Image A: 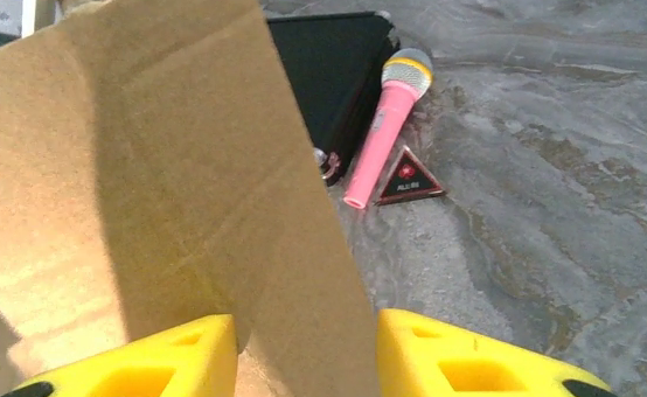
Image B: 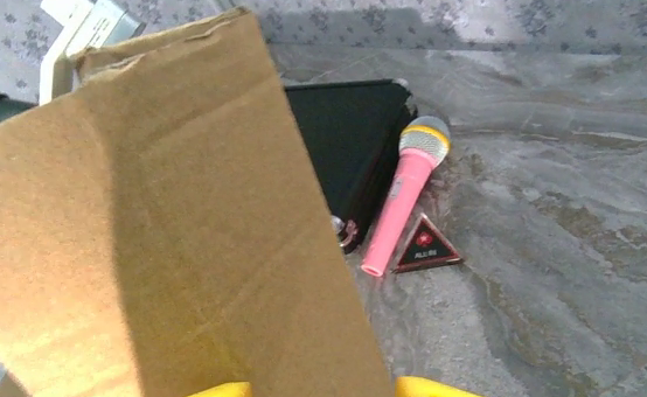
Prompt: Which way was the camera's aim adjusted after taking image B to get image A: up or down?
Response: down

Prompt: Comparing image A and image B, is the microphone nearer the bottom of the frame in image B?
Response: yes

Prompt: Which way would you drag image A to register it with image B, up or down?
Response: down

